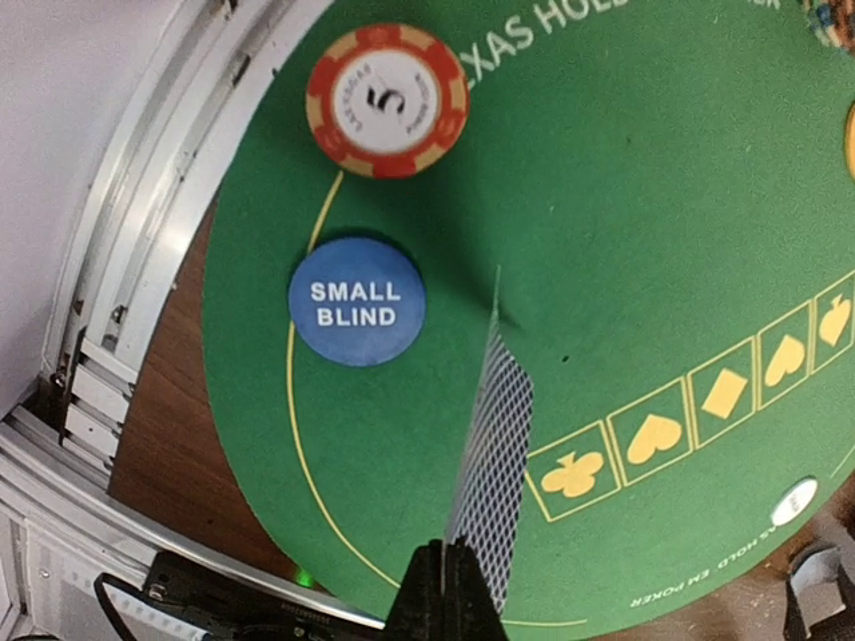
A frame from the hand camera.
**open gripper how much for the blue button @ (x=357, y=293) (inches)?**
1.9

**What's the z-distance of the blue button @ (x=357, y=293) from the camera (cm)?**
15.2

